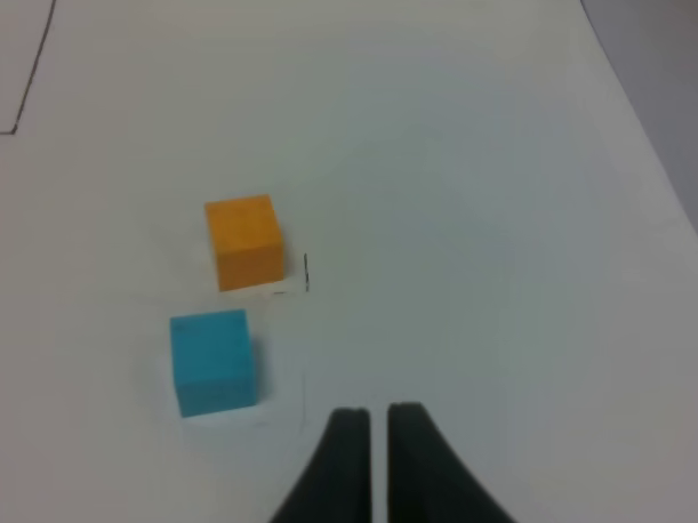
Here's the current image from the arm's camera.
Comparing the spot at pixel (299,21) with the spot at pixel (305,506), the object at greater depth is the spot at pixel (299,21).
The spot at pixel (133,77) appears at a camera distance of 55.6cm.
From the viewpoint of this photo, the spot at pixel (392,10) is 64.4cm away.
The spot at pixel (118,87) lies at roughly 54.7cm from the camera.
